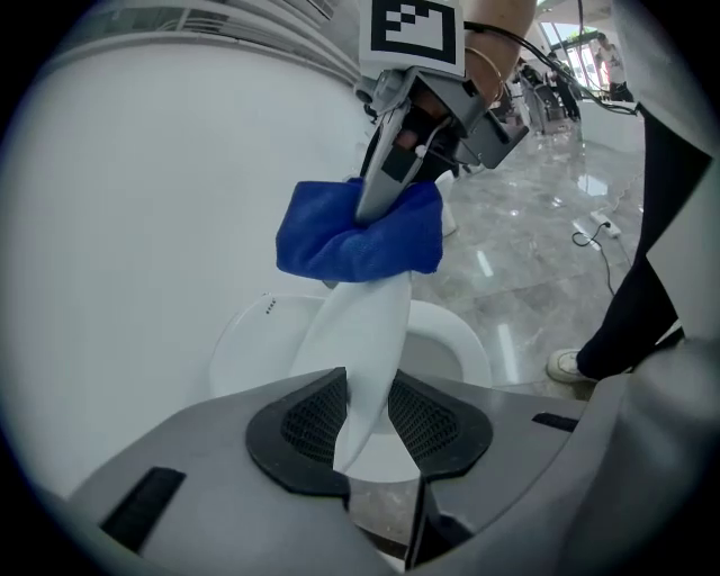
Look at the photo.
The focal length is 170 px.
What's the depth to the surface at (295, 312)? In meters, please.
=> It's about 0.501 meters away.
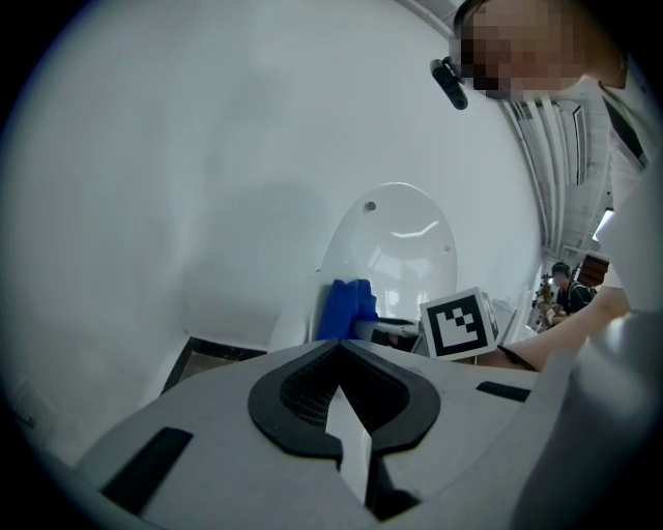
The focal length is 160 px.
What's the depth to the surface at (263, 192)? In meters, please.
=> It's about 0.441 meters away.
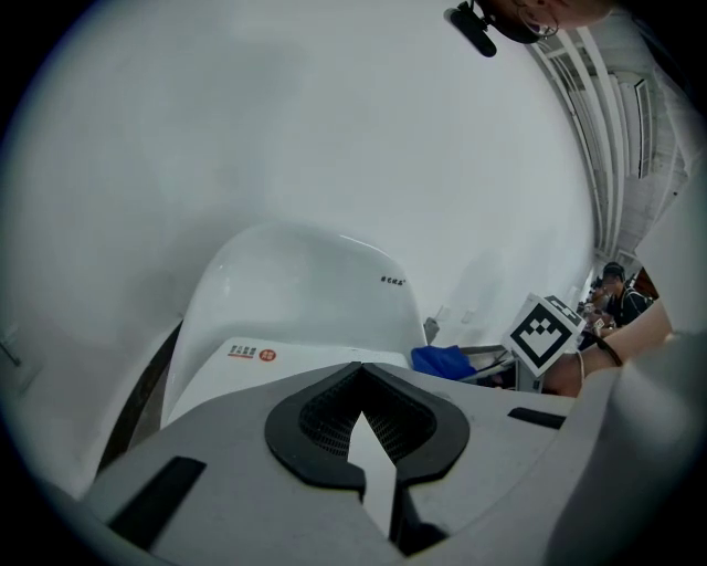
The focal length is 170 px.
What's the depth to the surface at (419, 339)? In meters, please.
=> It's about 0.313 meters away.
